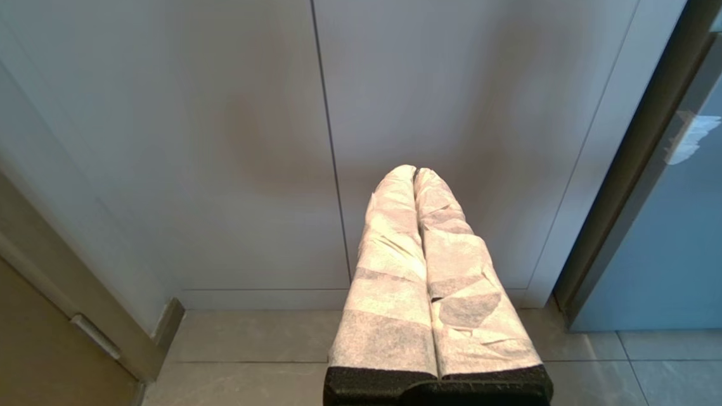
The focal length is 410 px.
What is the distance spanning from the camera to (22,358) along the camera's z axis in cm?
66.9

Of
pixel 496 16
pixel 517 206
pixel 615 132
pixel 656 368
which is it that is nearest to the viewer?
pixel 496 16

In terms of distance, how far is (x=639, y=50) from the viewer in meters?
0.615

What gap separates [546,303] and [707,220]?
18.52 inches

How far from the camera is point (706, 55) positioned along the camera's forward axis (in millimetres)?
593

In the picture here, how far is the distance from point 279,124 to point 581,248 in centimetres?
73.9

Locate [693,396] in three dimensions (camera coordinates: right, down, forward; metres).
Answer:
(0.782, 0.457, 0.961)

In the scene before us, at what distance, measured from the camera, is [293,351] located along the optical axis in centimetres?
107.4

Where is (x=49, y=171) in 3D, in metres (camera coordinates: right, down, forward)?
(-0.517, -0.052, 0.706)

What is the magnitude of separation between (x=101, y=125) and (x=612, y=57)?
83.0 cm

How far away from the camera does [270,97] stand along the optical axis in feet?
2.236

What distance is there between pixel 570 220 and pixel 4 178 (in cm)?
100.0

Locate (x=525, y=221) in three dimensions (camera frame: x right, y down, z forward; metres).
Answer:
(0.350, 0.038, 0.885)

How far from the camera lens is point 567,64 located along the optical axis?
2.073 feet

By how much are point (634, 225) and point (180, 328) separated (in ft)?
3.595

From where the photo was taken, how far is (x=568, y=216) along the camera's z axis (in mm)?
874

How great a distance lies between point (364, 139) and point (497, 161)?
25.2 cm

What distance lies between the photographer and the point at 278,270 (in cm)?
102.3

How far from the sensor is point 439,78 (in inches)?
25.68

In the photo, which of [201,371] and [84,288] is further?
[201,371]

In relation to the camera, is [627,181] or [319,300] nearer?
[627,181]

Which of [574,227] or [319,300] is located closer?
[574,227]

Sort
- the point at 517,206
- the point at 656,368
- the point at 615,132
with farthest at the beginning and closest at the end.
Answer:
1. the point at 656,368
2. the point at 517,206
3. the point at 615,132
